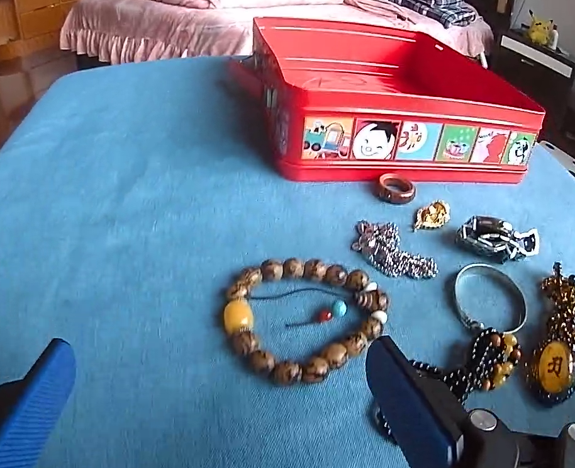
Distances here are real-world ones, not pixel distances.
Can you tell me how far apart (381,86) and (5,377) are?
45.3cm

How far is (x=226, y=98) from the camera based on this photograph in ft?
1.19

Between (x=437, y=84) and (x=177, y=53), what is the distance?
3.021ft

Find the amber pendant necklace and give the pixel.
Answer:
(557, 352)

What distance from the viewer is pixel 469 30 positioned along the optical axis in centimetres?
169.0

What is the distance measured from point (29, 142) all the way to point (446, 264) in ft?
1.12

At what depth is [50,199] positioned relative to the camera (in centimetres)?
22.5

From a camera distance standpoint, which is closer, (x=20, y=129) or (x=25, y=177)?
(x=25, y=177)

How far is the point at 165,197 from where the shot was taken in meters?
0.24

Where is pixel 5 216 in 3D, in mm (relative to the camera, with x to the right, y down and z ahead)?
(-185, -12, 207)

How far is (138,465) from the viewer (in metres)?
0.12

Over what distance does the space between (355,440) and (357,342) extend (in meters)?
0.04

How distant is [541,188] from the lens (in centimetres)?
29.7

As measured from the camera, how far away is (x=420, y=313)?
0.18m

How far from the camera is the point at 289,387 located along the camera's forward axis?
5.92 inches

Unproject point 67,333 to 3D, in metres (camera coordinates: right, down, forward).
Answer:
(-0.100, 0.047, 0.153)

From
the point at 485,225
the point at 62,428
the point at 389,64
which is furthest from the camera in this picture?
the point at 389,64

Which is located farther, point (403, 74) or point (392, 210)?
point (403, 74)
